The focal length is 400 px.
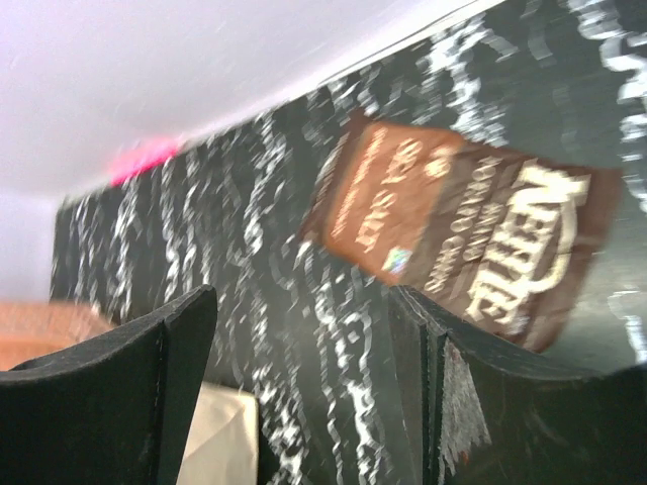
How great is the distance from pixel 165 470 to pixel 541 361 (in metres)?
0.09

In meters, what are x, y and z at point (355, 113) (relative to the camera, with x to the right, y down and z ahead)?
(0.038, -0.162, 0.485)

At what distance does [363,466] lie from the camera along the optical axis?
1.338 ft

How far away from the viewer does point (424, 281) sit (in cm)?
39.0

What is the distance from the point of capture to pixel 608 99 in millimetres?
345

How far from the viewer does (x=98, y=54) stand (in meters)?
0.48

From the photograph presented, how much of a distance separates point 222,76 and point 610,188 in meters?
0.46

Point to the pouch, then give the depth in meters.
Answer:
(455, 244), 0.376 meters

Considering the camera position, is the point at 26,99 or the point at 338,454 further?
the point at 26,99

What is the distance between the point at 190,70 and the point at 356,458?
50.6cm

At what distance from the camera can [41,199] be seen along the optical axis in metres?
0.86

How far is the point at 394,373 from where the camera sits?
407mm

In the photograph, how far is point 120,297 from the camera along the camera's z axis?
68.3cm

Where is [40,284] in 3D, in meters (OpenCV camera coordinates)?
(-0.599, 0.081, 0.832)

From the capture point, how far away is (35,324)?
674 mm

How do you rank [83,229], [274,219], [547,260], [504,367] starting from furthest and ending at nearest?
[83,229] → [274,219] → [547,260] → [504,367]

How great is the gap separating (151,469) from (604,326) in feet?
1.16

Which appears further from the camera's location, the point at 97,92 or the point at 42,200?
the point at 42,200
